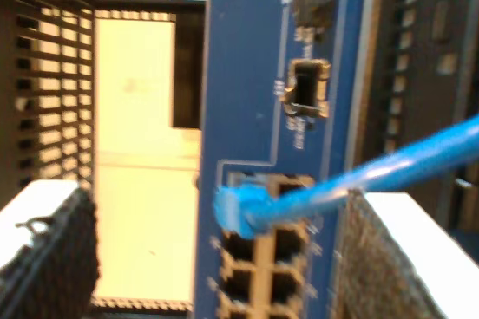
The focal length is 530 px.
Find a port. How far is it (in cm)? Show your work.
Pixel: (304, 99)
Endpoints: (305, 115), (307, 60)
Apparent span = √((307 - 305)² + (115 - 60)²) = 55 px
True span ≈ 1.5 cm
Distance = focal length · true span / apparent span = 530 · 1.5 / 55 = 14.5 cm
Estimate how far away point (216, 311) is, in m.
0.169
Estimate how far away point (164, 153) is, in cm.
243.4
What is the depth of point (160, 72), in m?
2.284
